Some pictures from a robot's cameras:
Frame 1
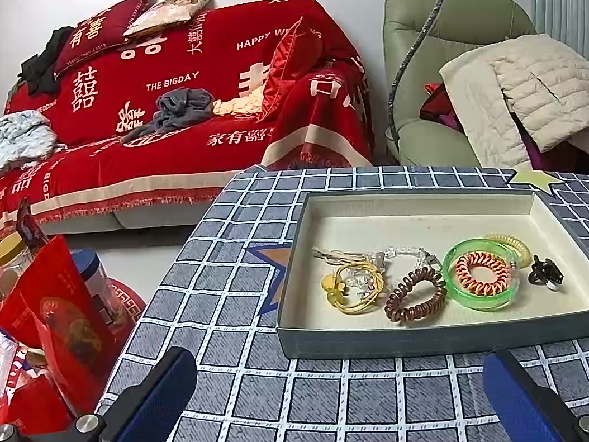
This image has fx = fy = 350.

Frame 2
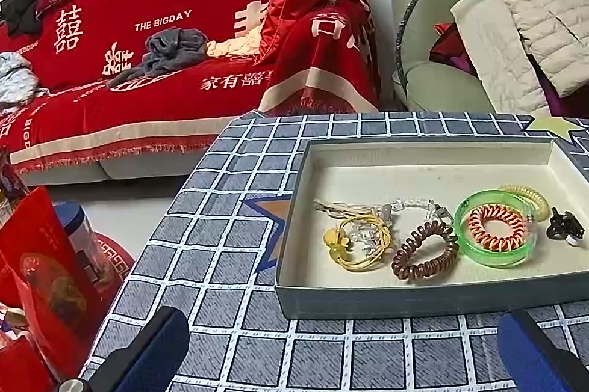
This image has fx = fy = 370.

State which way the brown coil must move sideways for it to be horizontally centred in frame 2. left
